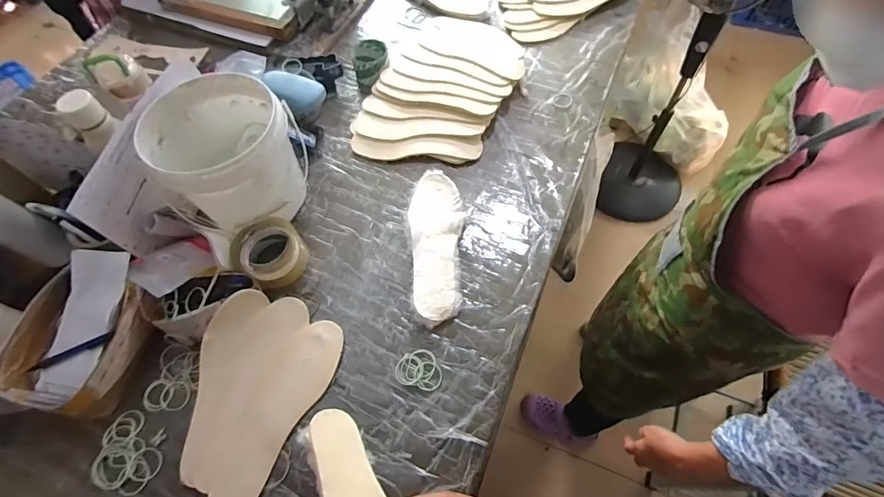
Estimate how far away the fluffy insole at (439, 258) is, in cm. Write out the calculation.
Opposite edges: (436, 169), (436, 325)
Physical size across the line of sight ≈ 27.1 cm
Size in pixels = 325 - 169 = 156 px
Focal length ≈ 420 px
Distance = focal length × physical size / size in pixels = 420 × 27.1 / 156 = 73.0 cm
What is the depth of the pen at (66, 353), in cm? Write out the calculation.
Opposite edges: (27, 371), (114, 334)
Physical size across the line of sight ≈ 13.1 cm
Size in pixels = √((114 - 27)² + (371 - 334)²) = 95 px
Distance = focal length × physical size / size in pixels = 420 × 13.1 / 95 = 57.9 cm
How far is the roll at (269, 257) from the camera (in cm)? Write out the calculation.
Opposite edges: (229, 253), (309, 253)
Physical size across the line of sight ≈ 13.3 cm
Size in pixels = 309 - 229 = 80 px
Distance = focal length × physical size / size in pixels = 420 × 13.3 / 80 = 69.8 cm
